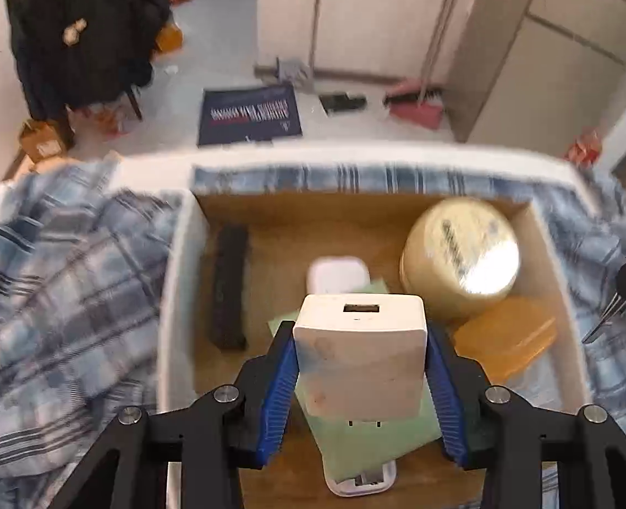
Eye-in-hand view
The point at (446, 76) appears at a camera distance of 139.7 cm.
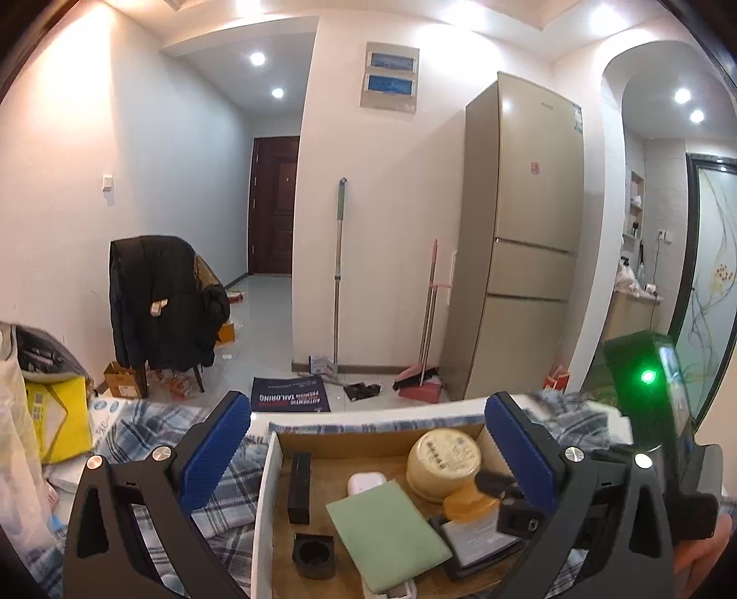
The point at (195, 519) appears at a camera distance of 16.4 cm.
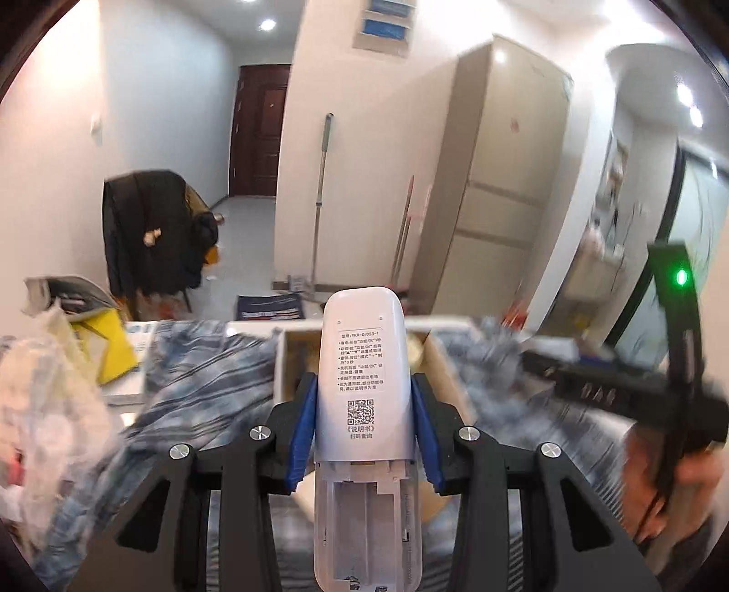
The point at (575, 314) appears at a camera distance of 231.6 cm.
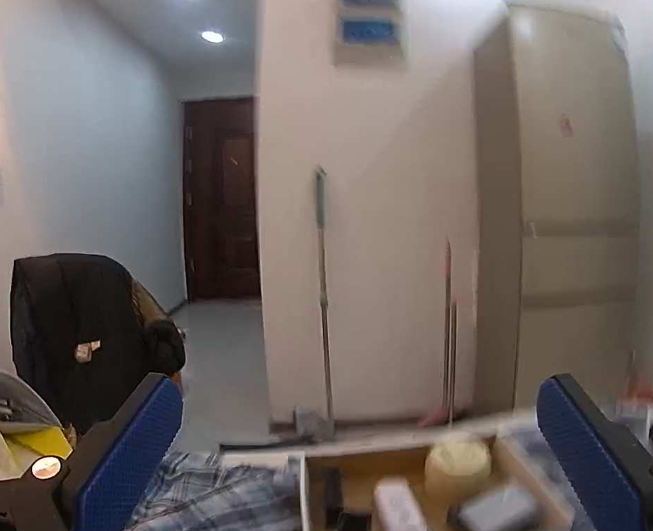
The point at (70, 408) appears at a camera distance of 129.8 cm.
